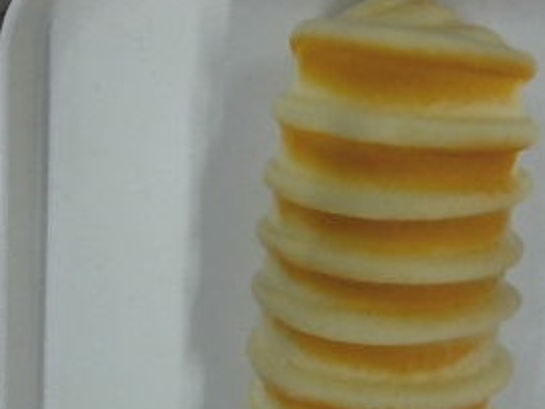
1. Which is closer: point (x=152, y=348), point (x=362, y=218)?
point (x=362, y=218)
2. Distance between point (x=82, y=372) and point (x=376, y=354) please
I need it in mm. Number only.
89
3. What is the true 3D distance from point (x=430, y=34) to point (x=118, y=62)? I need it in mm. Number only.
81
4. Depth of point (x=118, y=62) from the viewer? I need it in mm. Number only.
237
